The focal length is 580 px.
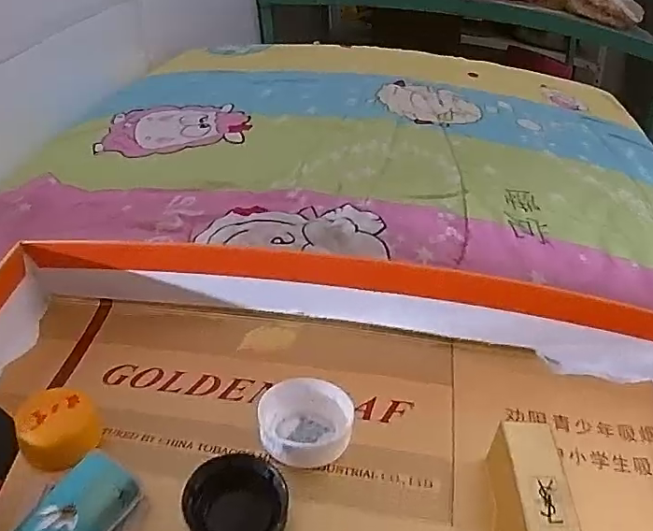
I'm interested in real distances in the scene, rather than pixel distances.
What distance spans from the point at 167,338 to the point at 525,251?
0.605ft

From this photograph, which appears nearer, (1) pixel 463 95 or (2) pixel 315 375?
(2) pixel 315 375

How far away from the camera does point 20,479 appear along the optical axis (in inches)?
6.21

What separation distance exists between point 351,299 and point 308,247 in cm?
5.9

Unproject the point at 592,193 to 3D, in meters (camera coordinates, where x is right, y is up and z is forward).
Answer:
(0.178, 0.058, 0.355)

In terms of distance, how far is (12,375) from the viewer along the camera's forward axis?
20.2cm

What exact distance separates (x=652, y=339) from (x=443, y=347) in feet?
0.29

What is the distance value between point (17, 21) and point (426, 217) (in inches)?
13.39

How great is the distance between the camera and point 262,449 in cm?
17.5

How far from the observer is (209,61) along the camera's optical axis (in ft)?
1.90

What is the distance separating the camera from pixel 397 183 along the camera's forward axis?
338 millimetres

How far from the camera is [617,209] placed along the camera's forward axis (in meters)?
0.34

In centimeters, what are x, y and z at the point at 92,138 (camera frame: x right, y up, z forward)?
(-17.0, 10.4, 40.6)

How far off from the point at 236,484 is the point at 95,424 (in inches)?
2.12

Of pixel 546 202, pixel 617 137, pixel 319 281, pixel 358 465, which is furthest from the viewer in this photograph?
pixel 617 137

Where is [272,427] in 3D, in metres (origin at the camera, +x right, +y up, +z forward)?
(-0.017, -0.050, 0.173)

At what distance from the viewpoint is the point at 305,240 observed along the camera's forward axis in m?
0.28

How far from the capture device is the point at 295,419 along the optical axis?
17.7 cm

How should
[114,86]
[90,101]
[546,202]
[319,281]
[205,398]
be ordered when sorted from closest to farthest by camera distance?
[205,398] < [319,281] < [546,202] < [90,101] < [114,86]

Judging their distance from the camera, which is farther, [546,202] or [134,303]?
[546,202]

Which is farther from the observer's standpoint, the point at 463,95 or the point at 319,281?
the point at 463,95

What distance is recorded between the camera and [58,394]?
175 mm

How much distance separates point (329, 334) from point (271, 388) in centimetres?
4.7
